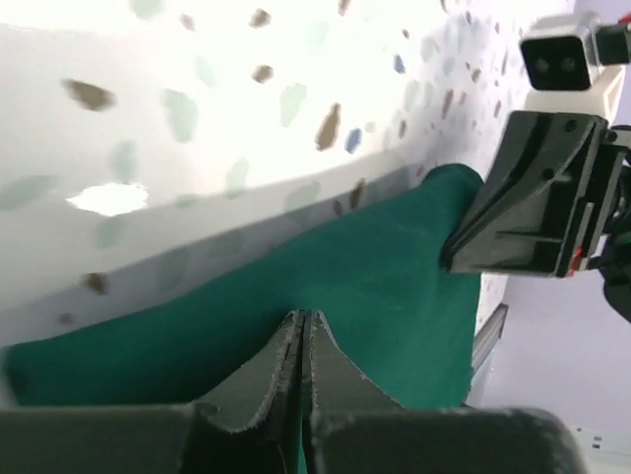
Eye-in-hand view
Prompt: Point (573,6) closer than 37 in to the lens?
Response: yep

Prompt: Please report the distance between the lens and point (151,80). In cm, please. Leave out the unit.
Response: 14

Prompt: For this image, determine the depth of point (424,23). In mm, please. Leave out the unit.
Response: 274

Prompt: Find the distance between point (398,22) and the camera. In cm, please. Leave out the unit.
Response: 25

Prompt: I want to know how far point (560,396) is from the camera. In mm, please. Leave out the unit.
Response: 818

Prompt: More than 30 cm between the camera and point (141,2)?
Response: nope

